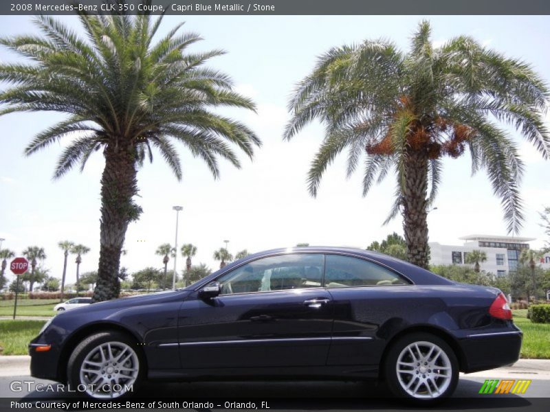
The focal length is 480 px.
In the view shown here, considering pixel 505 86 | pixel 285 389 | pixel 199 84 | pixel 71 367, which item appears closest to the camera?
pixel 71 367

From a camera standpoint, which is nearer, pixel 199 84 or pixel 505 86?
pixel 505 86

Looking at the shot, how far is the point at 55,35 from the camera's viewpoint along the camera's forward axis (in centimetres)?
1251

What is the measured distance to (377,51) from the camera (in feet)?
37.5

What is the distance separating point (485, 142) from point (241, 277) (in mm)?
9694

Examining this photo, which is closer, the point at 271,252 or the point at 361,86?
the point at 271,252

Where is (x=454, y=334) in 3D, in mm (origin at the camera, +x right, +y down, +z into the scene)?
(1659, 1190, 4398)

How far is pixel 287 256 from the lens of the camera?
15.8ft

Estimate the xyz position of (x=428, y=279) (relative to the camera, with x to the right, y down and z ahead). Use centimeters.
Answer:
(153, 73, 475)

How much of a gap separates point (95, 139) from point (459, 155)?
1057cm

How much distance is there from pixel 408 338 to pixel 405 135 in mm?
7507

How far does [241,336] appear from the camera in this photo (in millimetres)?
4363

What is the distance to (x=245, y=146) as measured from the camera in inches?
585

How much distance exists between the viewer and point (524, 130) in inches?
466

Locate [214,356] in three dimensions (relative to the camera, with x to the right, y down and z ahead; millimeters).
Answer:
(-547, 1373, 4336)

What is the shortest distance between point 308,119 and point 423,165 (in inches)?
135

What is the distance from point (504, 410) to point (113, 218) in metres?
11.3

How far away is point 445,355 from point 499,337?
0.55 meters

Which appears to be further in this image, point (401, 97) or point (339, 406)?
point (401, 97)

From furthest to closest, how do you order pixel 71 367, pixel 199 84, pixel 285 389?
1. pixel 199 84
2. pixel 285 389
3. pixel 71 367

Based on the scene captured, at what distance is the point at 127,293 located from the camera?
48.3 metres

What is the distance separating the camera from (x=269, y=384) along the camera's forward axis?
543 centimetres

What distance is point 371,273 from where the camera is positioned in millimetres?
4766
